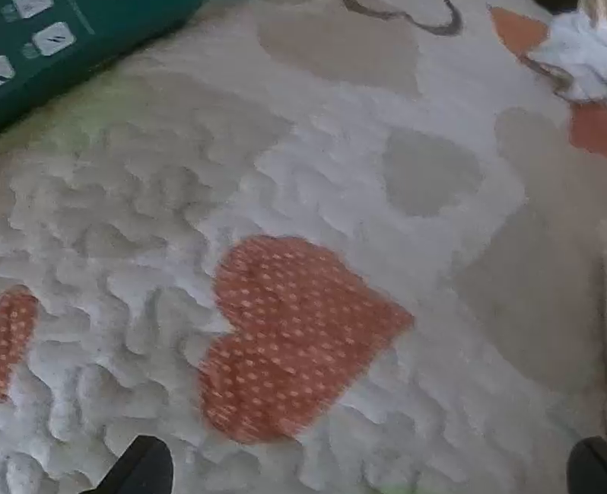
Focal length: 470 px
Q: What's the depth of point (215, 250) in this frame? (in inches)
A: 8.1 inches.
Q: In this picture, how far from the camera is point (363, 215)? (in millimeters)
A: 232 millimeters.
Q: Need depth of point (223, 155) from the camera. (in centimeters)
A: 23.5 centimeters.
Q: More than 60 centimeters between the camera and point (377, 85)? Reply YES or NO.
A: NO.
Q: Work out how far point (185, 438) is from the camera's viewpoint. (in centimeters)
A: 16.0 centimeters.
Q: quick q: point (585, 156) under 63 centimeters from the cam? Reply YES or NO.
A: YES.
